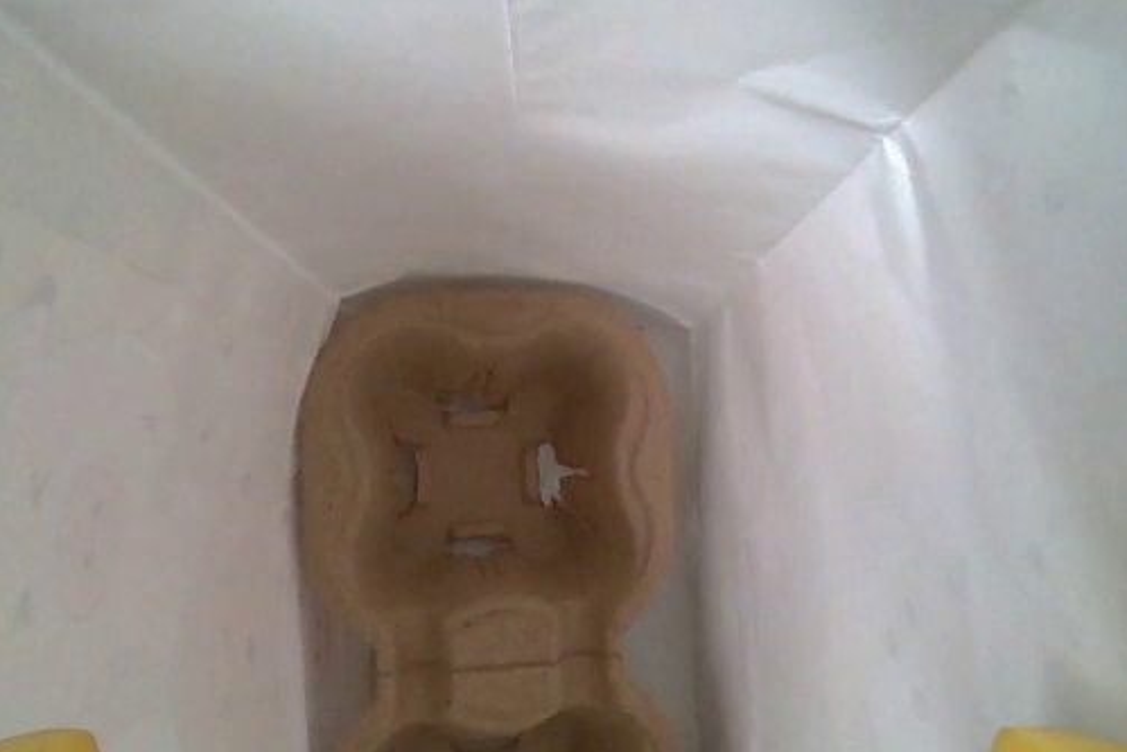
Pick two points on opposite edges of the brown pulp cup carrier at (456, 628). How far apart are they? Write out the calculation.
Actual span: about 9.0 cm
Endpoints: (314, 636), (638, 619)
Span in the image = sqrt((638 - 314)^2 + (636 - 619)^2) = 324 px
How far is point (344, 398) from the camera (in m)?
0.23
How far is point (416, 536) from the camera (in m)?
0.27
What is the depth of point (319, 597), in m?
0.24
